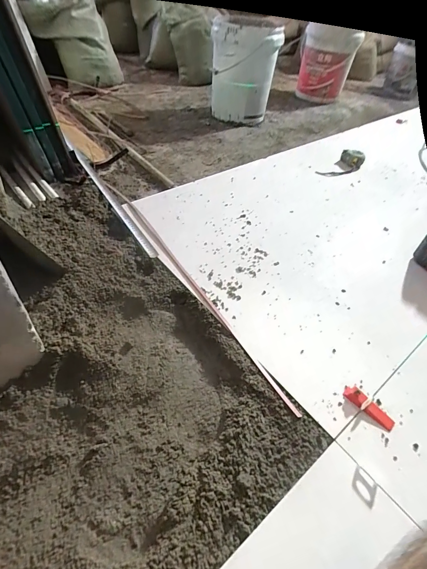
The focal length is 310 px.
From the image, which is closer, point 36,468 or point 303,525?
point 303,525

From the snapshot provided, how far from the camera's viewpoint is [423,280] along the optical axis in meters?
0.774

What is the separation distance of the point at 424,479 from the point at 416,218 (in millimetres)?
774

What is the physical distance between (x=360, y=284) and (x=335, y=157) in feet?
2.256

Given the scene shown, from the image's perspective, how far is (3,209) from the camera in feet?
1.881

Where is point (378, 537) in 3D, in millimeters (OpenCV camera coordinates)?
(211, 324, 400)

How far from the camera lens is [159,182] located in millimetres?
1066

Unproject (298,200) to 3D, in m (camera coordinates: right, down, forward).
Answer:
(0.270, -0.267, 0.988)

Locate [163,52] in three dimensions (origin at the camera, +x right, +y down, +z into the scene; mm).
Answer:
(-355, -1659, 2229)

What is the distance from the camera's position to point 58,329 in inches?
20.61

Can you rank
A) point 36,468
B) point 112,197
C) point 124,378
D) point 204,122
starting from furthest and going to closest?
point 204,122 > point 112,197 > point 124,378 > point 36,468

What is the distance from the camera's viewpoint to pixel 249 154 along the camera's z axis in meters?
1.404

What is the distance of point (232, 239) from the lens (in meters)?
0.821

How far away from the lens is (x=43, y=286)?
59.6cm

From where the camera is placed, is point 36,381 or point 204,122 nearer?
point 36,381

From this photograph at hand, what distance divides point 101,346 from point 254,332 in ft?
0.956

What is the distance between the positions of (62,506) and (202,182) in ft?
2.872

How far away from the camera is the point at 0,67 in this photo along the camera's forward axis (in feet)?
2.332

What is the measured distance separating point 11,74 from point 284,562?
3.445 ft

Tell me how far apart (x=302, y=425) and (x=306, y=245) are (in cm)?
47.0

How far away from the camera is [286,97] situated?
228.8 cm

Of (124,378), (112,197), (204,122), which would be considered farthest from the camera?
(204,122)

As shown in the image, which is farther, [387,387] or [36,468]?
[387,387]
